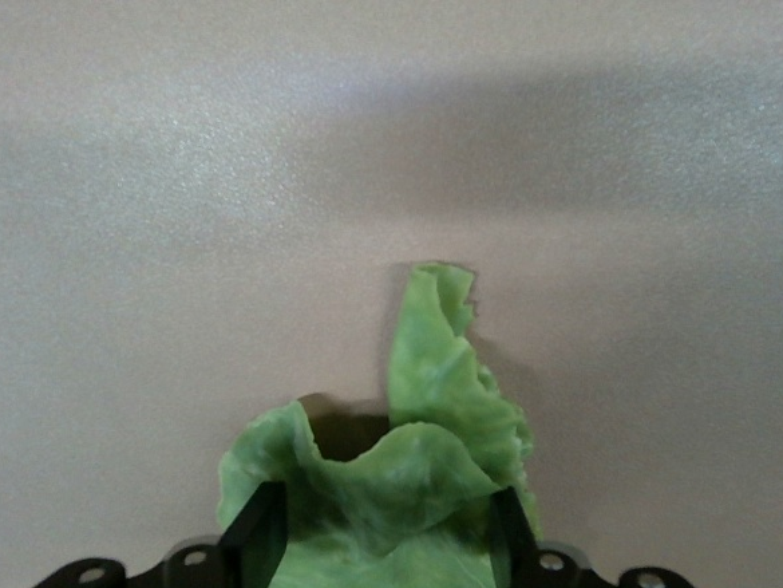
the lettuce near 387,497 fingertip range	3.4cm
